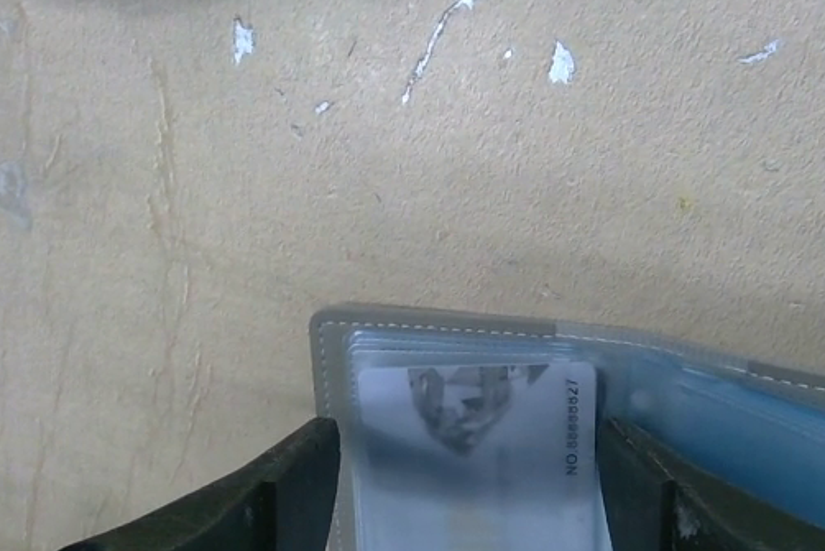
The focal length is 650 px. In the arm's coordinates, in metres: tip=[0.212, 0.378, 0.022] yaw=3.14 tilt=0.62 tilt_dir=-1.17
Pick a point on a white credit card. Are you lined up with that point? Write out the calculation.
White credit card: at (472, 520)
Where the gripper would land if lowered straight down: (470, 430)
Offset right in the picture ≈ 0.000 m
Offset up in the picture ≈ -0.024 m
Picture right, in the arm's axes = (cos(yaw), sin(yaw)) = (cos(3.14), sin(3.14)) = (-1.000, 0.002)
Picture up, in the arm's axes = (-sin(yaw), cos(yaw)) = (-0.002, -1.000)
Move = offset right * picture right + offset up * picture up = 0.000 * (-1.000, 0.002) + (-0.024) * (-0.002, -1.000) = (0.000, 0.024) m
Goal = tip + move = (0.212, 0.378) + (0.000, 0.024) = (0.212, 0.402) m
Length of the move = sqrt(0.000^2 + 0.024^2) = 0.024 m
Lined up (within 0.02 m)? 0.024 >= 0.02, so no
